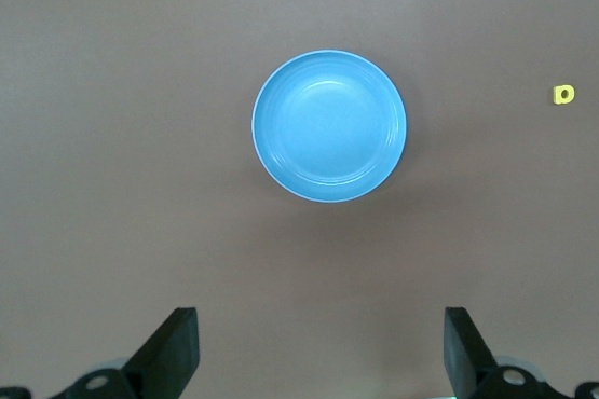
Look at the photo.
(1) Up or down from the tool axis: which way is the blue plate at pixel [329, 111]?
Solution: up
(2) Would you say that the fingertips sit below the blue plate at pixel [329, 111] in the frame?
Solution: yes
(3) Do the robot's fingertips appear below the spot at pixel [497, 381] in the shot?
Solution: no
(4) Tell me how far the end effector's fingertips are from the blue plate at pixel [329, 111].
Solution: 15.8 inches
